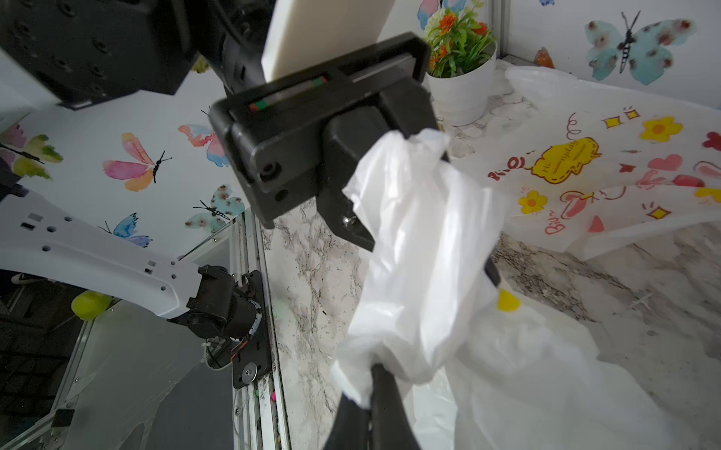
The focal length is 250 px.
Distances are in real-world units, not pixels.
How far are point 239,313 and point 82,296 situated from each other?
21.89 inches

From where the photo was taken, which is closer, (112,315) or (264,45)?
(264,45)

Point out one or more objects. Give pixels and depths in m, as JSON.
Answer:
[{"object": "doodle bag", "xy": [585, 167], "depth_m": 0.316}]

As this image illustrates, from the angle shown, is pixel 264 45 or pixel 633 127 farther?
pixel 633 127

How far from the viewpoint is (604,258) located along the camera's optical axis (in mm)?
324

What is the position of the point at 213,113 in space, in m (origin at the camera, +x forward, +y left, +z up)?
(0.085, 0.050, 0.035)

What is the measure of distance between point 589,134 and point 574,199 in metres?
0.12

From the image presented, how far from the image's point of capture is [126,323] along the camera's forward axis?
0.63 meters

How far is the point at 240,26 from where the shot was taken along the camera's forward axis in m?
0.11

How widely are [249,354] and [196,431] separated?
0.13m

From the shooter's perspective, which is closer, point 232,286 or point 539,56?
point 232,286

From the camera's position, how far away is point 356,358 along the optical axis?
0.266 ft

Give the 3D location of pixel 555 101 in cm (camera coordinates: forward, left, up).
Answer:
(41.9, -32.2, 19.0)

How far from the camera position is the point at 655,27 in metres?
0.37

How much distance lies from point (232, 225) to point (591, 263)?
731mm

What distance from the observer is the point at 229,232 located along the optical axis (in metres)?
0.66

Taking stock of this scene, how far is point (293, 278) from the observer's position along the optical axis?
0.50 meters

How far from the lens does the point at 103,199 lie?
52.5 cm
